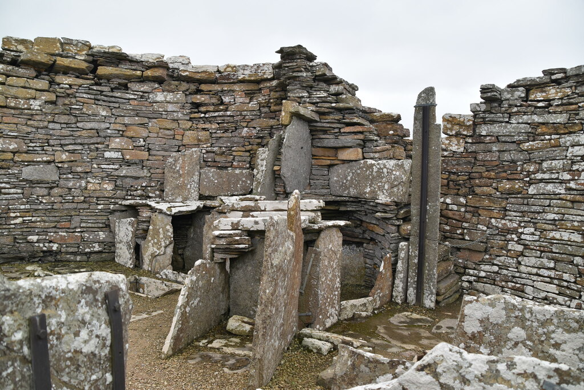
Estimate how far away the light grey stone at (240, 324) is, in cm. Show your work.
Endpoints: (226, 323), (254, 328)
Physical span ~ 35.4 cm
Apparent span = sqrt((254 - 226)**2 + (328 - 323)**2) = 28 px
Focal length ~ 400 px
Depth = focal length * physical span / apparent span = 400 * 35.4 / 28 = 505.7 cm
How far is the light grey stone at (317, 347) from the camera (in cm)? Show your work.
Endpoints: (301, 341), (332, 350)
Physical span ~ 37.1 cm
Apparent span = sqrt((332 - 301)**2 + (350 - 341)**2) = 32 px
Depth = focal length * physical span / apparent span = 400 * 37.1 / 32 = 463.8 cm
